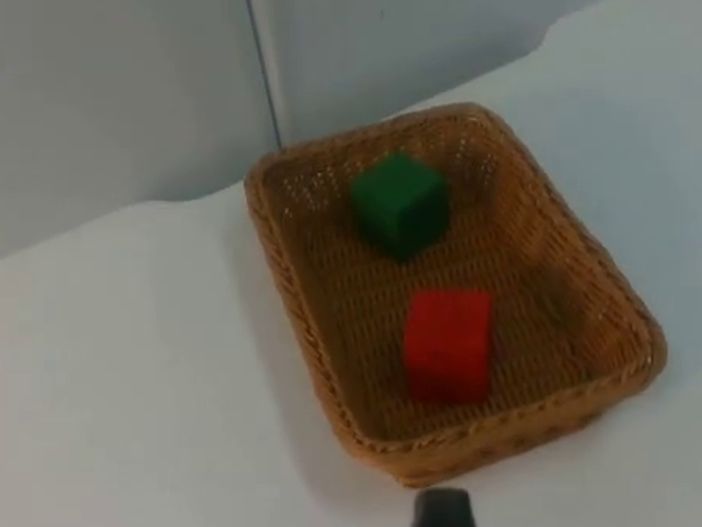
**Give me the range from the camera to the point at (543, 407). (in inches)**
20.2 in

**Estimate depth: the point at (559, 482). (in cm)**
55.1 cm

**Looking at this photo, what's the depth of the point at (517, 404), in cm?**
57.9 cm

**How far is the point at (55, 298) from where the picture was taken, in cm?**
70.7 cm

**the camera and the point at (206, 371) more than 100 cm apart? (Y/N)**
N

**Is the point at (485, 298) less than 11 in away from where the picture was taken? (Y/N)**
N

